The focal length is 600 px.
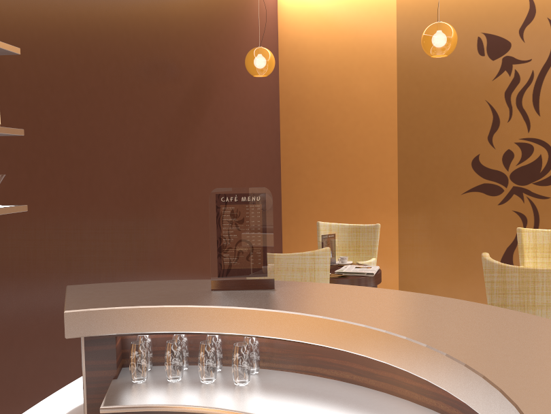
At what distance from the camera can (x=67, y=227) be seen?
14.1 ft

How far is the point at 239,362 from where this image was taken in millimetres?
2124

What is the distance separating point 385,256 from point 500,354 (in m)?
5.29

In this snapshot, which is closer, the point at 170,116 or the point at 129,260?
the point at 129,260

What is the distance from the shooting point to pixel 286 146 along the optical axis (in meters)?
7.38

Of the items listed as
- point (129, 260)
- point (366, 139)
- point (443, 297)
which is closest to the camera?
point (443, 297)

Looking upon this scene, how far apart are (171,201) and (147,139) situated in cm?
64

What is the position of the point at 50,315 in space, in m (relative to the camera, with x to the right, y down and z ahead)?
(-1.51, 0.73, 4.11)

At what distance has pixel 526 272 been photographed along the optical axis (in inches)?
137

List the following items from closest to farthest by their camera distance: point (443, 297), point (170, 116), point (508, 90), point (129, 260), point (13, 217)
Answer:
point (443, 297) < point (13, 217) < point (129, 260) < point (170, 116) < point (508, 90)

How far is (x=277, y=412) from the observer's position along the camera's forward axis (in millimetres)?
1905

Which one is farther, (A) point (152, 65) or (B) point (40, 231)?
(A) point (152, 65)

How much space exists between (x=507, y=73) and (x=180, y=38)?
3234 millimetres

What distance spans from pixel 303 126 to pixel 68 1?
3.47 metres

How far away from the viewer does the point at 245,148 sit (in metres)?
6.78

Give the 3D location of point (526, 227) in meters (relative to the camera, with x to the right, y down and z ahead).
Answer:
(2.52, 0.21, 5.96)

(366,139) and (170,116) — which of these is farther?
(366,139)

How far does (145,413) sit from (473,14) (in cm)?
545

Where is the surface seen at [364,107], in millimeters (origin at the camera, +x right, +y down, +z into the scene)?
(1006, -1129, 6799)

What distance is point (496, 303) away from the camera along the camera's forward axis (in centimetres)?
370

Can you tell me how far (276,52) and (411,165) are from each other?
2.18m

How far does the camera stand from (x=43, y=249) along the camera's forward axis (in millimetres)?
4036

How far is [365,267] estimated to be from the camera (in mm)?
5220
